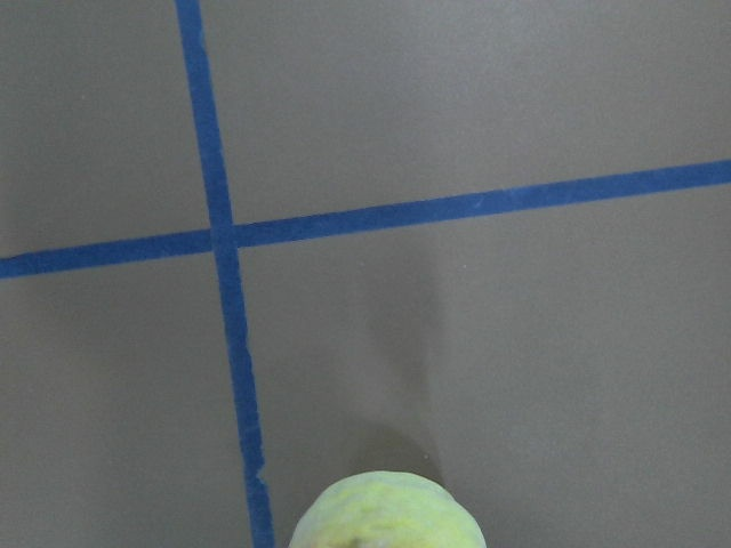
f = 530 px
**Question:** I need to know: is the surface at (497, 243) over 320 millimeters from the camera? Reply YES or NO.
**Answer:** NO

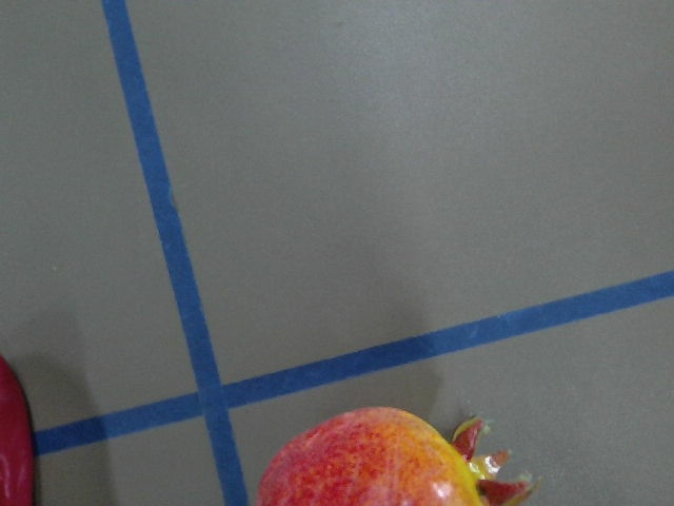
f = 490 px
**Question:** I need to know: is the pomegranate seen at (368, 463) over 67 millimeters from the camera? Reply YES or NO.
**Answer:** YES

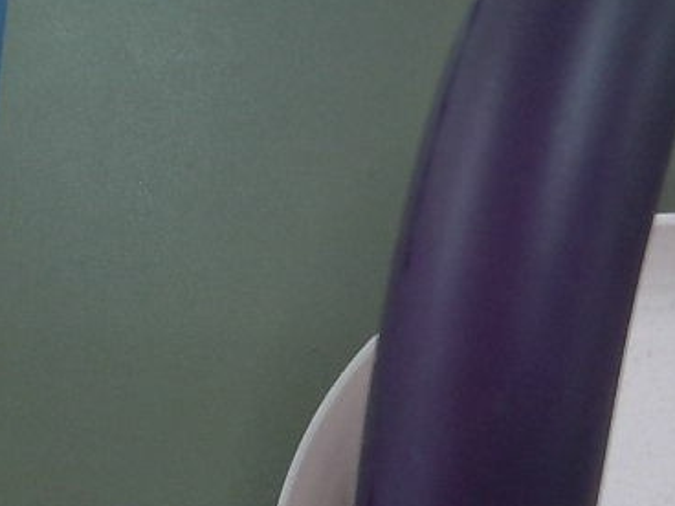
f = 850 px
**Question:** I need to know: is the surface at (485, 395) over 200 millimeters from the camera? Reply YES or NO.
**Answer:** NO

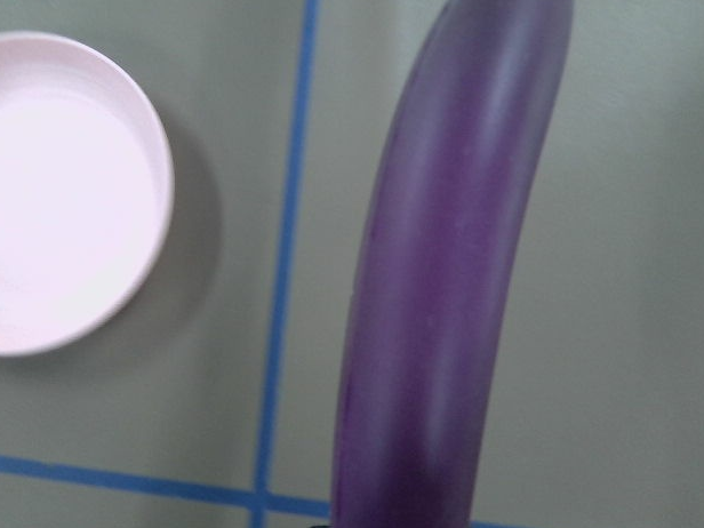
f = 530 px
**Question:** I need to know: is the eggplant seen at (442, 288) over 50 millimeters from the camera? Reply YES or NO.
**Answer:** YES

